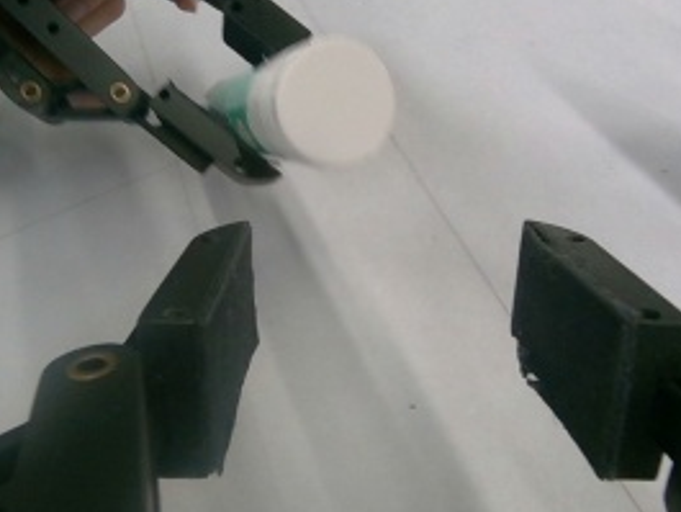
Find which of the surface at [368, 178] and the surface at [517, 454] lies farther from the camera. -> The surface at [368, 178] lies farther out.
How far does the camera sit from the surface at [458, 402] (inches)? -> It's 6.9 in away.
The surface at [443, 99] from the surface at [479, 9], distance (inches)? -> 2.6 in
